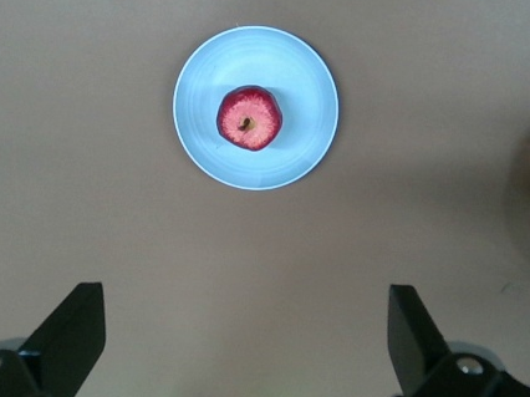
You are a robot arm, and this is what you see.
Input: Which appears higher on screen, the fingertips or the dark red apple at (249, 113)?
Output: the dark red apple at (249, 113)
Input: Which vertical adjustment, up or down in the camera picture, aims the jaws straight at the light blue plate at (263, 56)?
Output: up
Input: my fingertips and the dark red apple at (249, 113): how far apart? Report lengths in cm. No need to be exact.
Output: 37
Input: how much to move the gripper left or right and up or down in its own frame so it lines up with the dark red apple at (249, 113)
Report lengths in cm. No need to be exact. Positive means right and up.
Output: (-2, 5)
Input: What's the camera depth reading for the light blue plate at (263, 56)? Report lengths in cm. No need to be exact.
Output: 58
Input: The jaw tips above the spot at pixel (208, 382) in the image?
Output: yes
